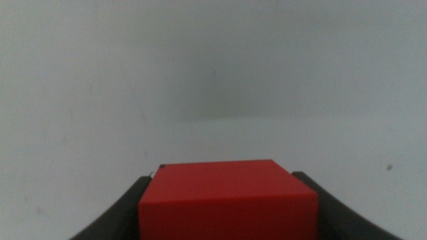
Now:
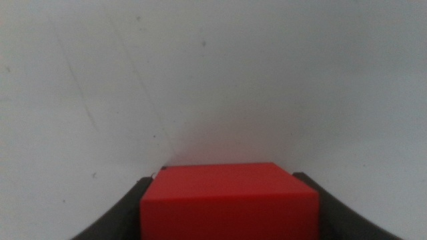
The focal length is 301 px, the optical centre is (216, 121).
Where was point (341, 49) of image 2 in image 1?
[299, 74]
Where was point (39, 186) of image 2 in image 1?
[109, 161]
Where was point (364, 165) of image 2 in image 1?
[315, 148]
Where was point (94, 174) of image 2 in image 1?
[145, 153]
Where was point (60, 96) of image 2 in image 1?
[124, 104]
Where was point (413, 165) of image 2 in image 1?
[346, 147]
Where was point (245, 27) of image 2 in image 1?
[240, 60]
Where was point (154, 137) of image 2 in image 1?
[183, 129]
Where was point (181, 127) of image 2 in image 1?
[200, 124]
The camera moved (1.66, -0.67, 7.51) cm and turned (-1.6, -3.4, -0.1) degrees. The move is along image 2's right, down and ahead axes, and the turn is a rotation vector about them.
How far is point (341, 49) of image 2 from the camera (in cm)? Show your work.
In image 1: (299, 74)
Lens distortion: small
With the camera's turn undone = (299, 74) rotated by (1.6, 3.4, 0.1) degrees = (319, 65)
Parallax in x = 319 - 341 = -22 px
Pixels from centre = 319 - 216 = 103 px
Depth = (focal length · move right - pixels from centre · move ahead) / parallax = (301 · 1.66 - 103 · 7.51) / (-22) = (499.66 - 773.53) / (-22) = -273.87 / (-22) = 12.4 cm
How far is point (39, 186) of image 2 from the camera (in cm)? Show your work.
In image 1: (109, 161)
Lens distortion: small
With the camera's turn undone = (109, 161) rotated by (1.6, 3.4, 0.1) degrees = (129, 152)
Parallax in x = 129 - 39 = 90 px
Pixels from centre = 129 - 216 = -87 px
Depth = (focal length · move right - pixels from centre · move ahead) / parallax = (301 · 1.66 - (-87) · 7.51) / 90 = (499.66 - (-653.37)) / 90 = 1153.03 / 90 = 12.8 cm
